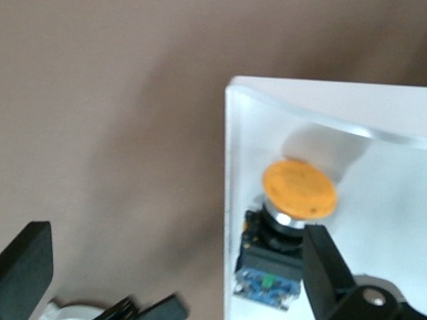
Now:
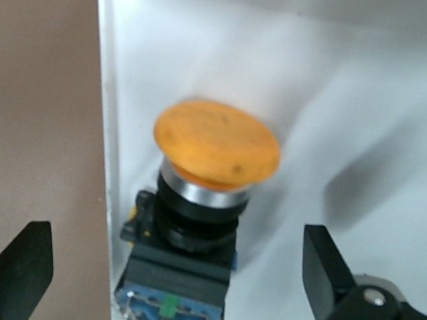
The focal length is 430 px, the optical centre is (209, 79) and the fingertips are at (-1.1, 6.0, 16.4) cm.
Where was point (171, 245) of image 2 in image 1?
[270, 247]
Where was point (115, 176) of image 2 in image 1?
[233, 203]
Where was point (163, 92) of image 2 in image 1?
[264, 154]
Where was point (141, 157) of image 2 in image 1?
[249, 189]
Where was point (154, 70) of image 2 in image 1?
[259, 140]
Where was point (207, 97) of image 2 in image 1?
[291, 157]
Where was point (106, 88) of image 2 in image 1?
[229, 153]
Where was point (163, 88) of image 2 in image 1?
[264, 151]
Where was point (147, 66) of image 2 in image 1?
[255, 138]
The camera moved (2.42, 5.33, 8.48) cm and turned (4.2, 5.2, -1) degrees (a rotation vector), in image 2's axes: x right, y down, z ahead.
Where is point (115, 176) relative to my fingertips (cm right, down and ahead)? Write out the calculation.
Same point in image 1: (233, 203)
Lens distortion: small
Corrected for the turn = (233, 203) rotated by (-4.2, -5.2, 1) degrees = (192, 238)
Shift in x = 192 - 115 = 77 px
Pixels from centre = 192 - 209 = -17 px
Depth = (focal length * move right - pixels from centre * move ahead) / shift = (430 * 2.42 - (-17) * 8.48) / 77 = (1040.6 - (-144.16)) / 77 = 1184.76 / 77 = 15.4 cm
Right of the camera = (x - centre x) * depth / focal length = (115 - 209) * 15.4 / 430 = -3.4 cm
Down from the camera = (y - centre y) * depth / focal length = (176 - 79) * 15.4 / 430 = 3.5 cm
From the fingertips = (right, down, depth) - fingertips = (-3.4, 3.5, 15.4) - (-1.1, 6.0, 16.4) = (-2.3, -2.5, -1.0) cm
Would closing now pinch that exact spot? no
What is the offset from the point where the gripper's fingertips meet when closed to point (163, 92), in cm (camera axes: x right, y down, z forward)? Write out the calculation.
Same point in image 1: (264, 154)
Lens distortion: small
Corrected for the turn = (264, 154) rotated by (-4.2, -5.2, 1) degrees = (224, 187)
Shift in y = 187 - 92 = 95 px
Pixels from centre = 187 - 79 = 108 px
Depth = (focal length * move down - pixels from centre * move ahead) / shift = (430 * 5.33 - 108 * 8.48) / 95 = (2291.9 - 915.84) / 95 = 1376.06 / 95 = 14.5 cm
Right of the camera = (x - centre x) * depth / focal length = (163 - 209) * 14.5 / 430 = -1.6 cm
Down from the camera = (y - centre y) * depth / focal length = (92 - 79) * 14.5 / 430 = 0.4 cm
From the fingertips = (right, down, depth) - fingertips = (-1.6, 0.4, 14.5) - (-1.1, 6.0, 16.4) = (-0.5, -5.6, -1.9) cm
Would closing now pinch that exact spot? no
